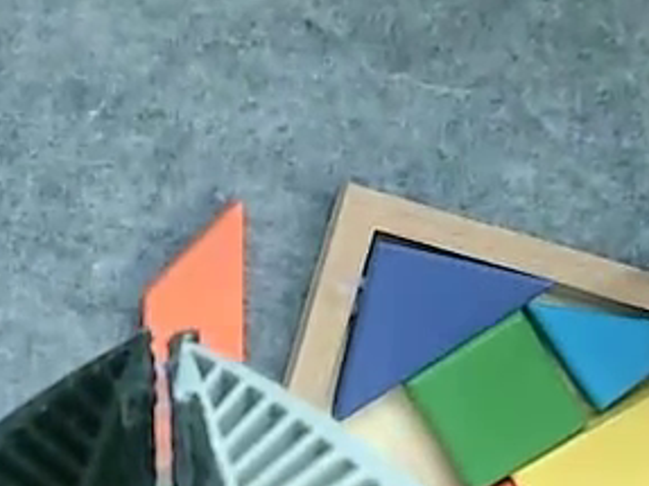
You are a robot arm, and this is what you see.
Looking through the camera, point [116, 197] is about 260 mm away.
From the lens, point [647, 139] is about 286 mm away.
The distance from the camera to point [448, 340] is 270 mm.
